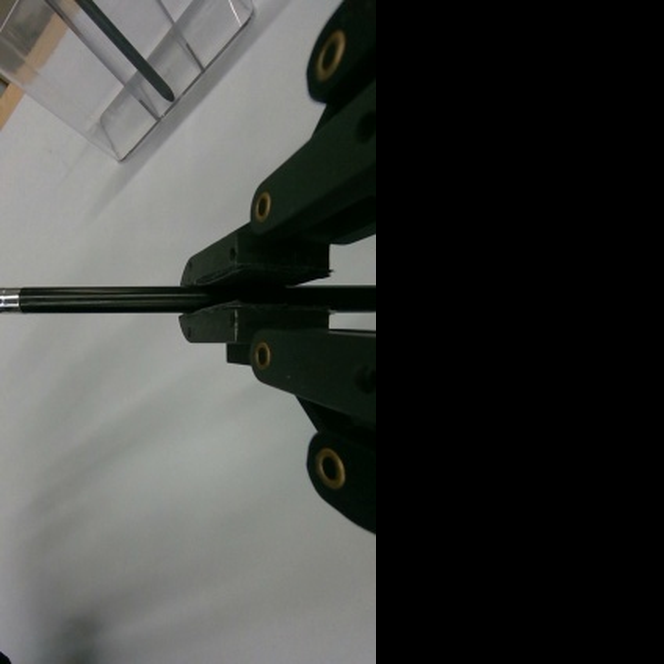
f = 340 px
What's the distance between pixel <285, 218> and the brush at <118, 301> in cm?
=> about 4.2 cm
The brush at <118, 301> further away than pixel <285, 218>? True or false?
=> true
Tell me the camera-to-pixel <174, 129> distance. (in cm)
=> about 23.2 cm
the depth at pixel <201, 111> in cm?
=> about 22.2 cm
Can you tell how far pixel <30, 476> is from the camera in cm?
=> about 27.3 cm
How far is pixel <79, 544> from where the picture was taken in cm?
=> about 23.4 cm
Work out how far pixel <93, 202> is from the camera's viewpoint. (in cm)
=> about 27.1 cm
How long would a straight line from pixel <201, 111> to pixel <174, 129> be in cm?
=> about 2.1 cm
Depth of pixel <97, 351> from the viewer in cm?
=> about 24.8 cm
